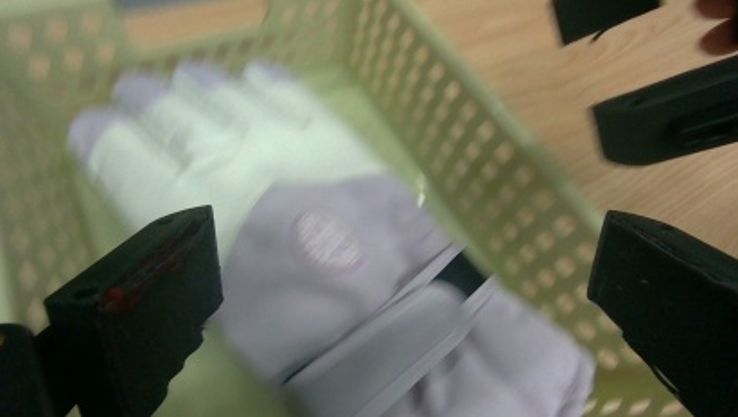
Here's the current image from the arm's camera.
Q1. the depth at the basket at (491, 187)?
A1. Approx. 21 cm.

Q2. Estimate the camera's range to the point at (627, 184).
A2. Approx. 29 cm.

Q3. The point at (367, 347) nearer to the lens than the point at (309, 141)? Return a boolean.
A3. True

